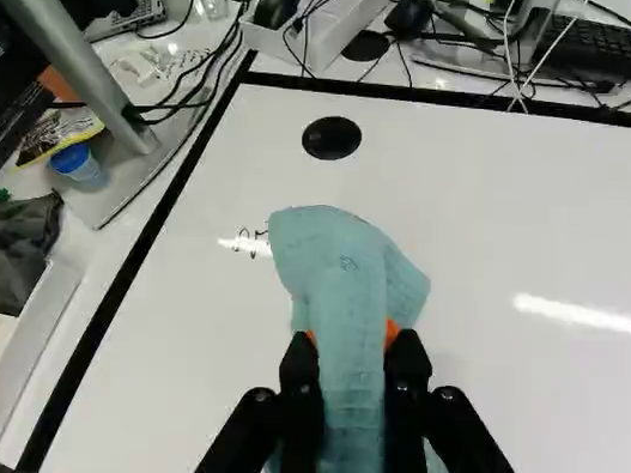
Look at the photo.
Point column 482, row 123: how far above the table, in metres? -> Point column 482, row 123 is 0.000 m above the table.
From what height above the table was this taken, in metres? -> The lens's height over the table is 0.315 m.
